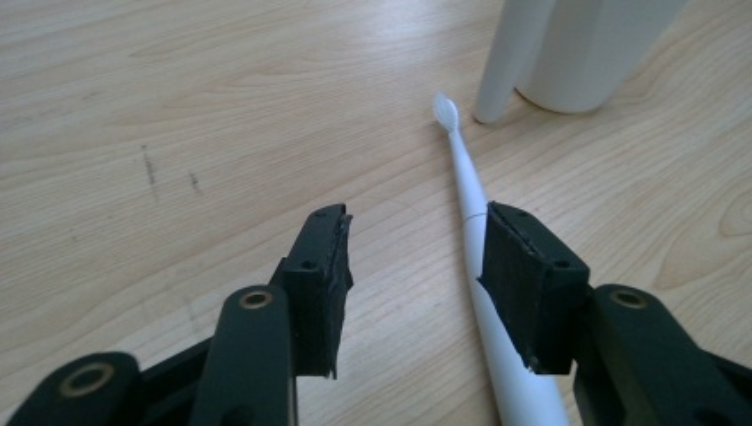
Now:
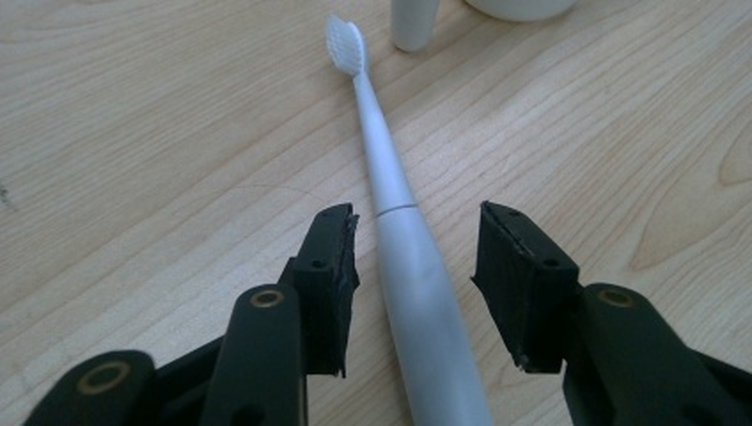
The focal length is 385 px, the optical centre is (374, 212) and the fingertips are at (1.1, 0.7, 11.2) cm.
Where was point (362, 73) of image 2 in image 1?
[456, 130]
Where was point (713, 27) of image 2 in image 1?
[704, 130]
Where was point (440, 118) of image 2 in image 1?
[506, 168]
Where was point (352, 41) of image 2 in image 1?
[450, 110]
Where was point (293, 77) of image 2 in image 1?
[402, 131]
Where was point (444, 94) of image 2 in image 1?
[508, 153]
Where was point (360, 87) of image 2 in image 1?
[454, 139]
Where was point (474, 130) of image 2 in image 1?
[530, 179]
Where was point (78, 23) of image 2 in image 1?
[259, 85]
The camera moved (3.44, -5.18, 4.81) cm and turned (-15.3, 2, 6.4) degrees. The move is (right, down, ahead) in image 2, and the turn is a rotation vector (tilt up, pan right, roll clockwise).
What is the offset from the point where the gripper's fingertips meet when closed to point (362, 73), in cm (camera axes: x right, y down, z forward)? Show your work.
Same point in image 1: (456, 130)
Lens distortion: small
Without the rotation = (456, 130) rotated by (15.3, -2, -6.4) degrees = (433, 5)
Disparity in x = 433 − 362 = 71 px
Pixels from centre = 433 − 374 = 59 px
Depth = (focal length × move right − pixels from centre × move ahead) / disparity = (385 × 3.44 − 59 × 4.81) / 71 = (1324.4 − 283.79) / 71 = 1040.61 / 71 = 14.7 cm
Right of the camera = (x − centre x) × depth / focal length = (362 − 374) × 14.7 / 385 = -0.5 cm
Down from the camera = (y − centre y) × depth / focal length = (73 − 212) × 14.7 / 385 = -5.3 cm
Offset = (right, down, depth) − fingertips = (-0.5, -5.3, 14.7) − (1.1, 0.7, 11.2) = (-1.6, -6.0, 3.5) cm
Would the fingertips close on that exact spot? no
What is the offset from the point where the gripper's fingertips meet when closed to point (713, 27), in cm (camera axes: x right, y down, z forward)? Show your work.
Same point in image 1: (704, 130)
Lens distortion: small
Without the rotation = (704, 130) rotated by (15.3, -2, -6.4) degrees = (699, -23)
Disparity in y = -23 − 27 = -50 px
Pixels from centre = -23 − 212 = -235 px
Depth = (focal length × move down − pixels from centre × move ahead) / disparity = (385 × (-5.18) − (-235) × 4.81) / (-50) = (-1994.3 − (-1130.35)) / (-50) = -863.95 / (-50) = 17.3 cm
Right of the camera ≈ 15.4 cm
Down from the camera ≈ -8.3 cm
Offset = (right, down, depth) − fingertips = (15.4, -8.3, 17.3) − (1.1, 0.7, 11.2) = (14.3, -9.0, 6.1) cm
Would the fingertips close on that exact spot? no
